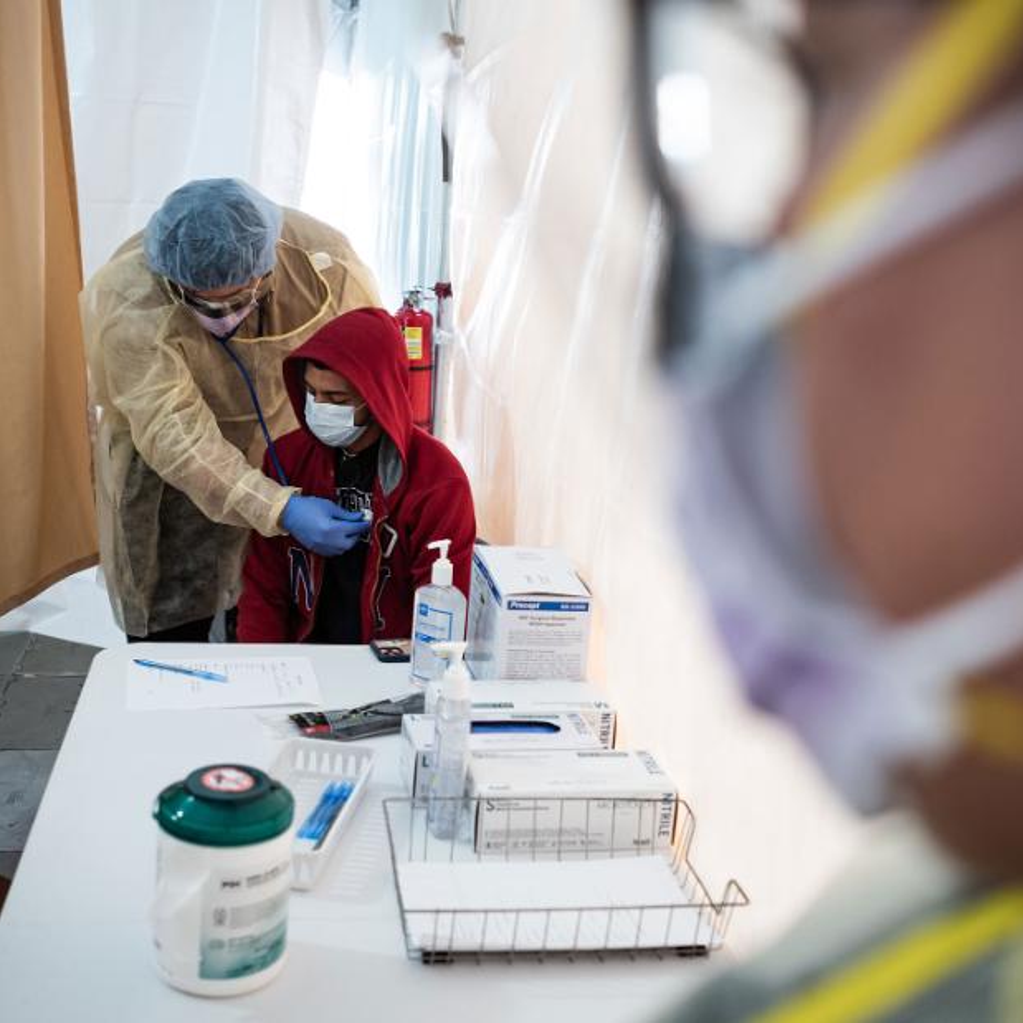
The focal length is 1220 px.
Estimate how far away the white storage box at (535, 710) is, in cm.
162.4
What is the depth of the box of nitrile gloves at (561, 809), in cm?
134.3
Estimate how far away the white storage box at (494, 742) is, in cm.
148.7
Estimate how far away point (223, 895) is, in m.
1.053
